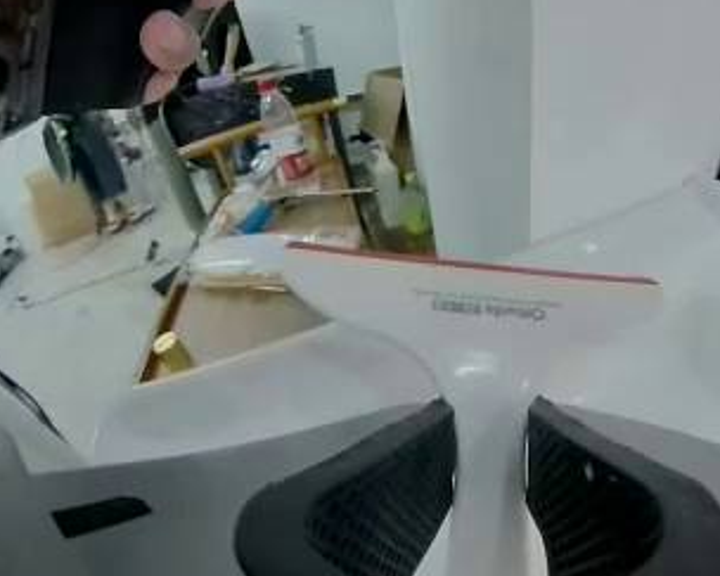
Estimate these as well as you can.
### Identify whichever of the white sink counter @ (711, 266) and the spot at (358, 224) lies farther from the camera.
My answer is the spot at (358, 224).

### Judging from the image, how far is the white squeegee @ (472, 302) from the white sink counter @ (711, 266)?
185 mm

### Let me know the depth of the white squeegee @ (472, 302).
111 mm or so.

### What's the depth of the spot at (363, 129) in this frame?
1580 mm from the camera.

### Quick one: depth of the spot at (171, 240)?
Somewhere near 2222 mm.

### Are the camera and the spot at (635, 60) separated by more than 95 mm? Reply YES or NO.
YES

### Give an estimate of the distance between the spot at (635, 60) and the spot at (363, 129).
Estimated: 1560 mm.

